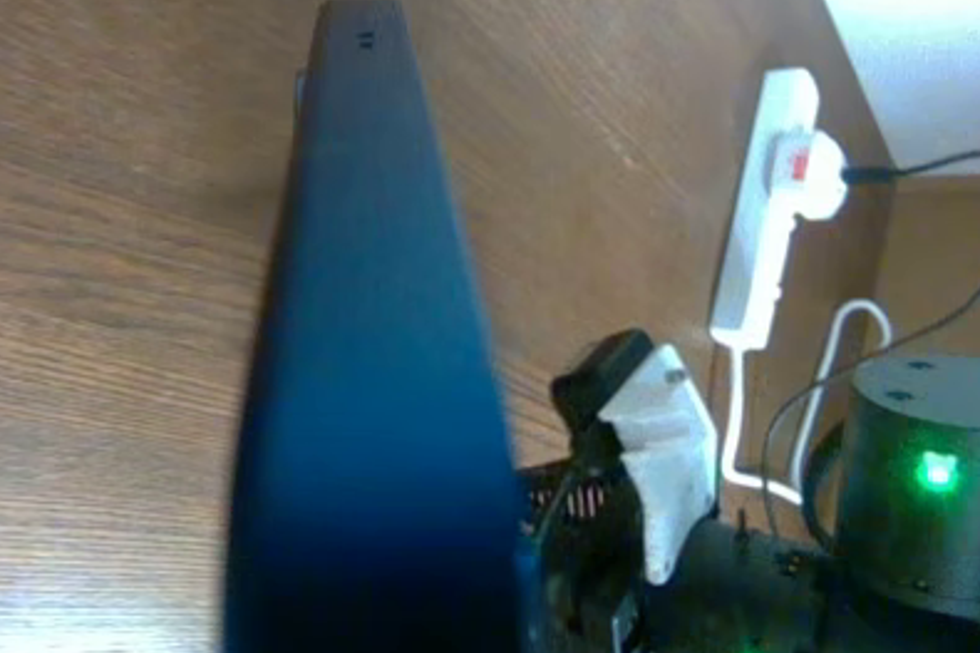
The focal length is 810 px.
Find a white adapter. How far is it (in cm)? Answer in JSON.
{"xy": [795, 184], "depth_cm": 55.3}
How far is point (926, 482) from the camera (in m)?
0.22
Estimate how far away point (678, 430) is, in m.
0.28
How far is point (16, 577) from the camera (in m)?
0.23
